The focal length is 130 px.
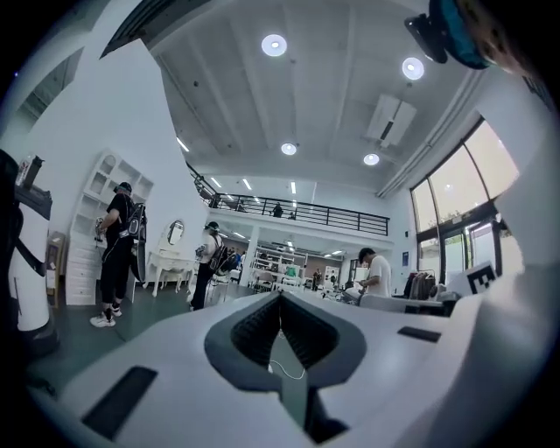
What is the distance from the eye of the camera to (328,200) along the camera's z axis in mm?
5686

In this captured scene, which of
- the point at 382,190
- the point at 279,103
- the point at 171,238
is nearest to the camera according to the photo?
the point at 171,238

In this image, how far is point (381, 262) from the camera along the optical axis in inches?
64.60

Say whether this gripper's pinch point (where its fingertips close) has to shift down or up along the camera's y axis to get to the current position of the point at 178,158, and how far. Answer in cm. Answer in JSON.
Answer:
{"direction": "up", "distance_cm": 146.7}

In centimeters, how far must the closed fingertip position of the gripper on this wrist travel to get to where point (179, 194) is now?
335.3

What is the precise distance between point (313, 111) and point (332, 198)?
3.60m

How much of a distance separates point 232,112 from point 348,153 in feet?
17.00

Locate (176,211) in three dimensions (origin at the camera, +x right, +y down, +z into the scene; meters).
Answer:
(-2.275, -0.313, 2.504)

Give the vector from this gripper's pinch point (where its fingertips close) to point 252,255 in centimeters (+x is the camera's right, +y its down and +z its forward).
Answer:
(-99.5, 106.2, 472.1)

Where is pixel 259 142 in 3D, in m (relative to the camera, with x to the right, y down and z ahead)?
(-0.926, -3.991, 5.691)

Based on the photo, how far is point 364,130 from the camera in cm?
371.6

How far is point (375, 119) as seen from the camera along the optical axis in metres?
2.70

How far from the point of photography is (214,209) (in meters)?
5.69

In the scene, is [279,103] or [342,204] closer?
[279,103]

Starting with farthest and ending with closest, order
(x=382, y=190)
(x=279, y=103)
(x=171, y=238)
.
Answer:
(x=382, y=190) → (x=279, y=103) → (x=171, y=238)

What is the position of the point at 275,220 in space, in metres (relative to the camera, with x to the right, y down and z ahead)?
(-0.139, -0.203, 5.047)

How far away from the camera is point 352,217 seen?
16.361ft

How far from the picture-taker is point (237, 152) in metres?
6.47

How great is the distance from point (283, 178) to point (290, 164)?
773mm

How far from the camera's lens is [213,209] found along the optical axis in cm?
570.7

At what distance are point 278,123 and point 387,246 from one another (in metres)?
6.49

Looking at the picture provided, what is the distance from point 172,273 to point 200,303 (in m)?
1.09

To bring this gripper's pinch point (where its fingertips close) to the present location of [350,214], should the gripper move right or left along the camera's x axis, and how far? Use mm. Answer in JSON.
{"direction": "right", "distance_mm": 2920}

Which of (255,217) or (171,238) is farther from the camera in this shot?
(255,217)

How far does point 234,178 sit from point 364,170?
24.129 feet

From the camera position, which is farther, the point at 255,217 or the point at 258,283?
the point at 255,217

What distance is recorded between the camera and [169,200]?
2.27 m
